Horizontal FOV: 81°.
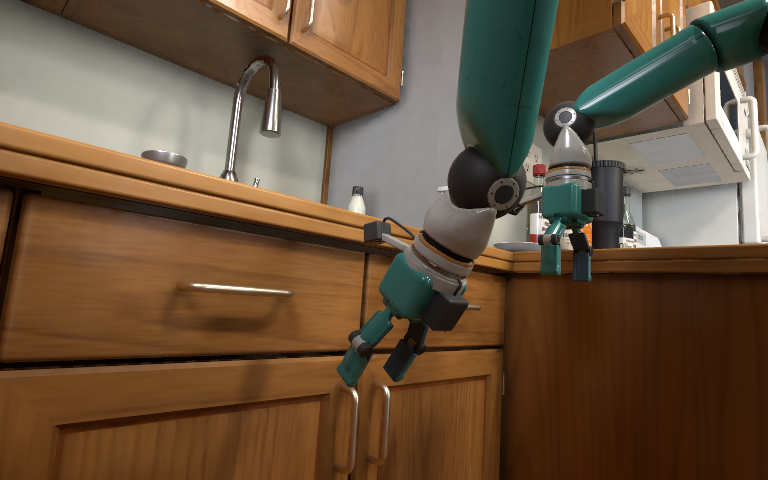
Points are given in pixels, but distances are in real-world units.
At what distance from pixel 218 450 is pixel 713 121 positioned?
57.50 inches

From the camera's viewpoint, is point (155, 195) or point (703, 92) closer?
point (155, 195)

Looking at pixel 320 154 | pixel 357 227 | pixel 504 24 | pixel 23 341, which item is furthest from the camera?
pixel 320 154

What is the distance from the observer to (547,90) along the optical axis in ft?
3.84

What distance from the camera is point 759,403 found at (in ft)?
2.16

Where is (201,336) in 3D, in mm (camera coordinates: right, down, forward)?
(-200, 106, 495)

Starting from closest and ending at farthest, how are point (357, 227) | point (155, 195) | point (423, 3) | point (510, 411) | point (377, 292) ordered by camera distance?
point (155, 195), point (357, 227), point (377, 292), point (510, 411), point (423, 3)

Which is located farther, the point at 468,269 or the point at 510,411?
the point at 510,411

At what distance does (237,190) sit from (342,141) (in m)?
0.98

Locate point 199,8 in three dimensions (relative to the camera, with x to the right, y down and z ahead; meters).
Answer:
(-0.374, -0.469, 0.914)

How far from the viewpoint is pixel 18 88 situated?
0.92m

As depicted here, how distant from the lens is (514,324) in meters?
0.94

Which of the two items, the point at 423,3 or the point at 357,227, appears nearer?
the point at 357,227

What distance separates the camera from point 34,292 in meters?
0.39

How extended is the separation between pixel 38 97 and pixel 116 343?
795mm

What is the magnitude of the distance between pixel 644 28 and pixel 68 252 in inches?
45.83

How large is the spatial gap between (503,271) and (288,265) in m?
0.53

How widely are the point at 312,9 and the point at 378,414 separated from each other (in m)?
0.87

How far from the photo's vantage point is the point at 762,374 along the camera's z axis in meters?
0.66

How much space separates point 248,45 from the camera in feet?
3.40

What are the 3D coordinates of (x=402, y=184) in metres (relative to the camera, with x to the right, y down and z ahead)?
(0.051, -0.152, 1.235)

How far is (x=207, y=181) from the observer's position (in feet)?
1.59

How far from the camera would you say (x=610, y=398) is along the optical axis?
0.80 meters
